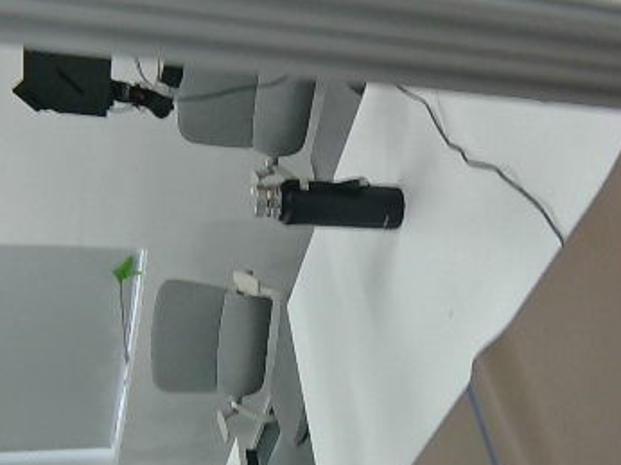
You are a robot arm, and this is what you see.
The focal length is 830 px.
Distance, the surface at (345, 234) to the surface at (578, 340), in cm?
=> 87.0
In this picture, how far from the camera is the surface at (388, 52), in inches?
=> 18.1
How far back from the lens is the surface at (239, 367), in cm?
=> 306.4
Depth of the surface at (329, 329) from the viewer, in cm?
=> 155.8
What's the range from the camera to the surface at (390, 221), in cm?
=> 124.4
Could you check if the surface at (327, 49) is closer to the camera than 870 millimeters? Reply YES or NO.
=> YES
